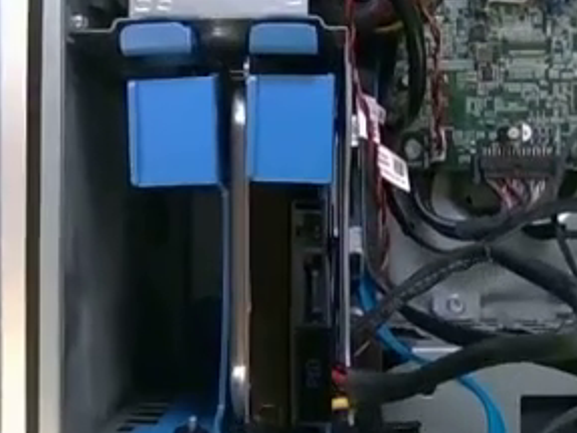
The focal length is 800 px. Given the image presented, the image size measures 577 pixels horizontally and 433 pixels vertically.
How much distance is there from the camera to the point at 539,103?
0.33 m

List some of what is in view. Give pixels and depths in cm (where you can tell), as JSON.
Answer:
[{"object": "disk", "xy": [302, 276], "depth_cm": 19.8}, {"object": "blue wire", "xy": [495, 421]}]

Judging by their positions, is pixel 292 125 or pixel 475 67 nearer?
pixel 292 125

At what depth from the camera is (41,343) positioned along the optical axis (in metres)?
0.18

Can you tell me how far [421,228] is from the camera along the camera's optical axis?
0.34 m

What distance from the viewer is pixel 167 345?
0.32 m

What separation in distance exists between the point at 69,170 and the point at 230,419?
8.5 centimetres

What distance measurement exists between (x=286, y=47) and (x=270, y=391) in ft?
0.28

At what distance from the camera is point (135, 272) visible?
272 millimetres

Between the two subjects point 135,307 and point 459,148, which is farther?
point 459,148

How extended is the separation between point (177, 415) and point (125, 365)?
3.0 centimetres

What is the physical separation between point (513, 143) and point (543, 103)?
0.070ft

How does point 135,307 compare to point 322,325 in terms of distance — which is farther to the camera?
point 135,307

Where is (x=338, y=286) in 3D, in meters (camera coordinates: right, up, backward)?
(0.012, -0.017, -0.199)

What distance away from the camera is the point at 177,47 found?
0.625ft

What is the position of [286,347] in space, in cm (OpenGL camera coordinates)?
(-0.1, -3.2, -19.7)

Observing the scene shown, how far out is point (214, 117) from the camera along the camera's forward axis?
0.639 ft

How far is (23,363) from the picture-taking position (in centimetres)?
34.2
